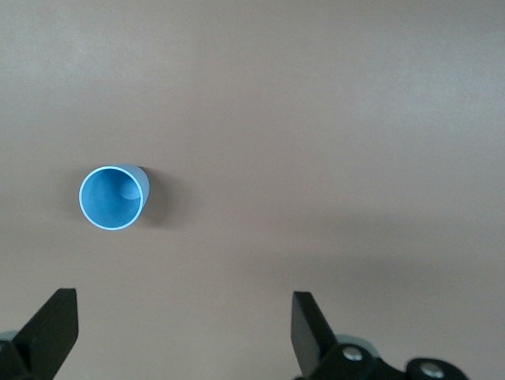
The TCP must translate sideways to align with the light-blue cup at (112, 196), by 12.8 cm to the left.
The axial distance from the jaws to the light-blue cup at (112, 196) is 36.5 cm.
